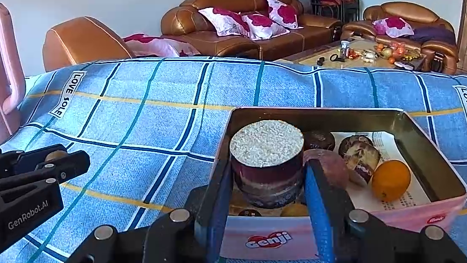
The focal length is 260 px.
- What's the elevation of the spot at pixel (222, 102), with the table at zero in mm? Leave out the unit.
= 23
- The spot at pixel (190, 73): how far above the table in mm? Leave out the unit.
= 46
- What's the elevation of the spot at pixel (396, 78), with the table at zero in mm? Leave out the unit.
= 51
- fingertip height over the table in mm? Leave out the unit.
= 83
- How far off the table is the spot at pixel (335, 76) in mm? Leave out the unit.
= 48
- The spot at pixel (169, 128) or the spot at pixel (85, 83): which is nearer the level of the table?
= spot at pixel (169, 128)
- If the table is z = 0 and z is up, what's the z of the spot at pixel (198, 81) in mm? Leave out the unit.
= 39
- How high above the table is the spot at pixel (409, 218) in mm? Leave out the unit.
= 38
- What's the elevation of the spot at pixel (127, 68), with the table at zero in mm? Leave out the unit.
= 50
